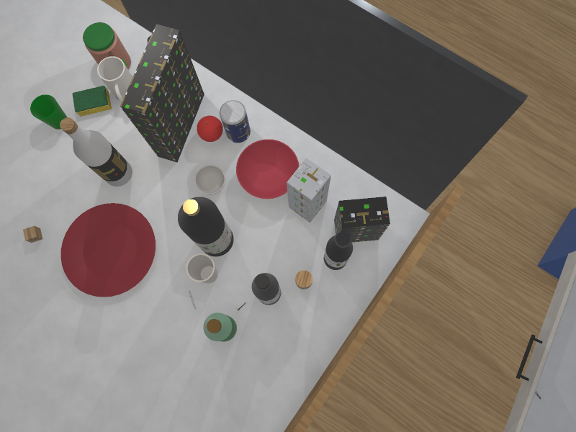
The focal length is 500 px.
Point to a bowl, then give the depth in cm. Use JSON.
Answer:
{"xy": [266, 168], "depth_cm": 131.8}

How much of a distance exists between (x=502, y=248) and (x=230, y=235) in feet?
4.314

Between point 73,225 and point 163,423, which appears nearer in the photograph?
point 163,423

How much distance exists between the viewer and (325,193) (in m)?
1.185

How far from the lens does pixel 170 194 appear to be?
131.1 centimetres

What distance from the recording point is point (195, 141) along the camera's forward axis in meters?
1.347

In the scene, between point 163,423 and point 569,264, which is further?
point 569,264

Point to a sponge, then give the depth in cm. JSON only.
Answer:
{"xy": [91, 101], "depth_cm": 134.9}

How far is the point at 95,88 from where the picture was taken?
135.8cm

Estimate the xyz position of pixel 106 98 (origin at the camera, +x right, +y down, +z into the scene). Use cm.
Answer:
(-49.1, -31.8, 135.0)

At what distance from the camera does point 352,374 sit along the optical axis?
6.365 ft

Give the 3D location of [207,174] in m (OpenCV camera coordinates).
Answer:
(-0.213, -0.109, 1.317)

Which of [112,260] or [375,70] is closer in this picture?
[112,260]

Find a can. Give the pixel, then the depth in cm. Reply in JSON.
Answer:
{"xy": [235, 121], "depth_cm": 122.6}

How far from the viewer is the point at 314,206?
3.831 ft

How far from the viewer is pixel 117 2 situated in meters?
2.398

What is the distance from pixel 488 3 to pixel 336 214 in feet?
5.650

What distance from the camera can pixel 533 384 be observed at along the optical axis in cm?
147.3

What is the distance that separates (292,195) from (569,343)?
106.5cm

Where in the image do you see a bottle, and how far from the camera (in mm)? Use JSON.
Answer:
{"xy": [266, 289], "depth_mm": 1044}

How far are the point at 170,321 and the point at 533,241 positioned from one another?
1545mm
